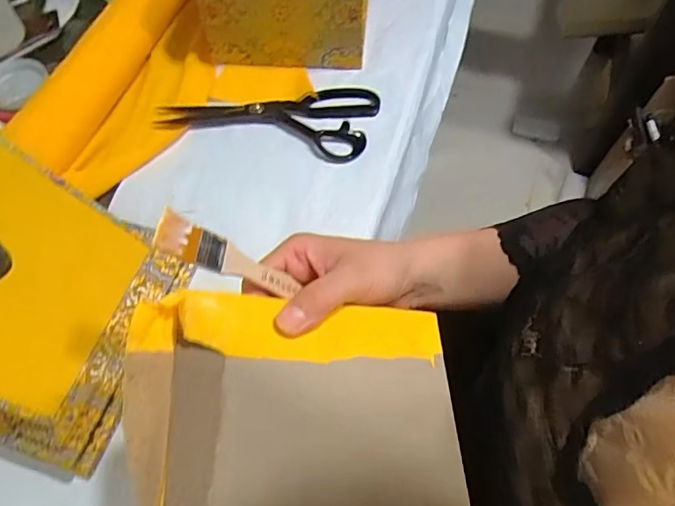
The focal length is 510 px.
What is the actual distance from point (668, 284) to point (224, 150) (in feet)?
1.398

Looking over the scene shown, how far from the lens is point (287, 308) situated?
11.56 inches

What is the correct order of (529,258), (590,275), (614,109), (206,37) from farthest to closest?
1. (614,109)
2. (206,37)
3. (529,258)
4. (590,275)

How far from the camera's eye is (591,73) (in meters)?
1.703

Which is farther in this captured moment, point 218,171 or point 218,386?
point 218,171

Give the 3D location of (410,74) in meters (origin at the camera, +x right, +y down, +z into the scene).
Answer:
(0.088, -0.218, 0.615)

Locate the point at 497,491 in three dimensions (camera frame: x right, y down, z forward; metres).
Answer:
(0.092, 0.138, 0.294)

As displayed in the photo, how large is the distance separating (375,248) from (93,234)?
0.749 ft

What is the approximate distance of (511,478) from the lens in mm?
279

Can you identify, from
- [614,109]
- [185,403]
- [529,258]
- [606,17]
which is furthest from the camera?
[606,17]

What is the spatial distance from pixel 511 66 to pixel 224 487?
161.3 cm

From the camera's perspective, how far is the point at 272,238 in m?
0.512

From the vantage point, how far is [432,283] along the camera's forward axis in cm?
37.2

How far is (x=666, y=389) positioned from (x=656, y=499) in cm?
4.4

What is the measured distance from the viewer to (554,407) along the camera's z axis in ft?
0.868

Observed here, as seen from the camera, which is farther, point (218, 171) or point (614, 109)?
point (614, 109)

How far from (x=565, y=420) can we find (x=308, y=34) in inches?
18.82

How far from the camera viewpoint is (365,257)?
0.337 metres

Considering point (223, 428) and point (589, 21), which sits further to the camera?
point (589, 21)

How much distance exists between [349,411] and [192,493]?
3.78 inches

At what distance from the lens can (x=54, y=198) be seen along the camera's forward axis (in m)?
0.385

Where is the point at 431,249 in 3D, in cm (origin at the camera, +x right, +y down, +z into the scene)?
(7.0, -0.3, 37.6)

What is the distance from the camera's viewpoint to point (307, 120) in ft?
1.833
